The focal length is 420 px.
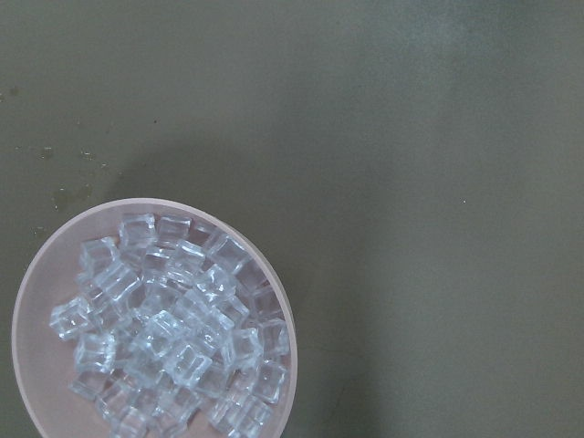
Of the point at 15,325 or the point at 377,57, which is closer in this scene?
the point at 15,325

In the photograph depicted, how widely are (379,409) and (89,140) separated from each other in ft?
1.11

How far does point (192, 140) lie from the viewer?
0.36 metres

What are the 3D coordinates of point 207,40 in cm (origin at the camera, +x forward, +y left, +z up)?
(35.5, 7.1, 14.9)

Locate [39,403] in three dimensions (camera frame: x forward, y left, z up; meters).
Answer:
(0.296, 0.178, -0.132)

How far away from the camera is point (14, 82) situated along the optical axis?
0.39m

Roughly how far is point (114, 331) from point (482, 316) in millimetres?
279

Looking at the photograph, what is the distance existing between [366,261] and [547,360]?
15.3 centimetres

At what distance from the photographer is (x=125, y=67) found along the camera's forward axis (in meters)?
0.37

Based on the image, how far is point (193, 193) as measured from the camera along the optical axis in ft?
1.19

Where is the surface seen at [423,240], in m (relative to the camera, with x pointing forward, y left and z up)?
(0.328, -0.103, -0.018)

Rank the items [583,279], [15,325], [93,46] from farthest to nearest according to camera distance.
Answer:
[93,46], [583,279], [15,325]

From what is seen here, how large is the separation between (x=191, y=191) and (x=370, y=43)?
190mm

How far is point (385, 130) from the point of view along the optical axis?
1.085ft

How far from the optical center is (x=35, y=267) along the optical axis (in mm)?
285

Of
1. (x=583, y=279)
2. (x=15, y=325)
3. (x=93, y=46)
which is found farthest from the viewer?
(x=93, y=46)

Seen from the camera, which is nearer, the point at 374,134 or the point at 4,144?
the point at 374,134

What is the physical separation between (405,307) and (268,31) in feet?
0.82

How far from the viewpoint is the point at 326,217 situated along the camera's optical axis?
341 millimetres

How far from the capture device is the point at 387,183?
1.089ft

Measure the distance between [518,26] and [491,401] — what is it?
0.933ft

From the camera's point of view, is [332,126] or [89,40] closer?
[332,126]

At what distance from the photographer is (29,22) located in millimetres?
386
